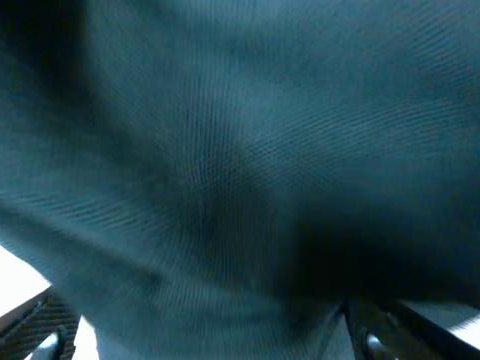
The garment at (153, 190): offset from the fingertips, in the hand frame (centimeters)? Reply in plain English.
That's 1.5 centimetres to the left, 3.3 centimetres up and 0.4 centimetres forward.
